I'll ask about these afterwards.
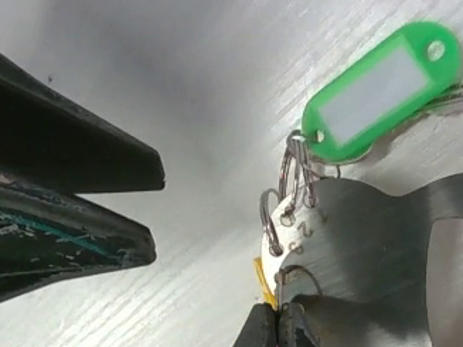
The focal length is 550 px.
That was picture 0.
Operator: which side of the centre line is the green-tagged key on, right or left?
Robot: Right
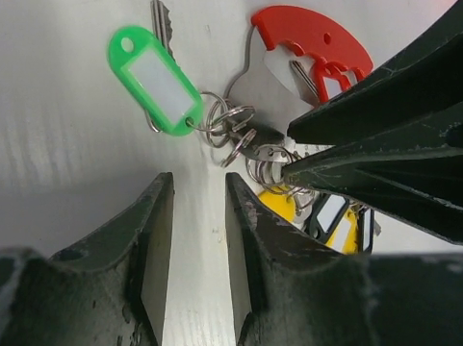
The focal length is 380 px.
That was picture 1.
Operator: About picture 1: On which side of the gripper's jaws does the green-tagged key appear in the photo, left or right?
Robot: Left
